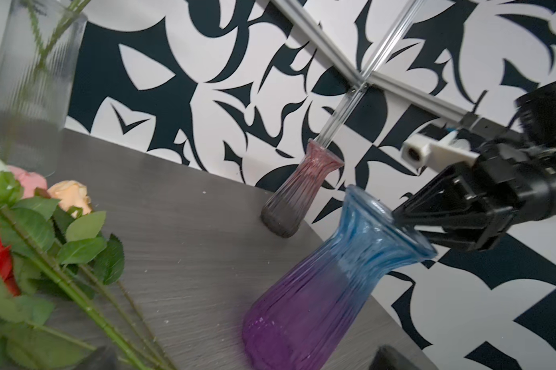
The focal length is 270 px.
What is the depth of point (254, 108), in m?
0.738
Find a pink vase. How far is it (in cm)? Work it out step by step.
Pixel: (283, 211)
Opposite edges: (271, 230), (328, 150)
Size in pixels = √((328 - 271)² + (230 - 150)²) = 98 px
Physical size ≈ 21.5 cm
Depth = focal length × physical size / size in pixels = 270 × 21.5 / 98 = 59.2 cm
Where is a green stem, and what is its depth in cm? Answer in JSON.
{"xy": [60, 278], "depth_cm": 24.2}
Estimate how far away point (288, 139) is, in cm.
87.1
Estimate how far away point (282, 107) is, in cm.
78.4
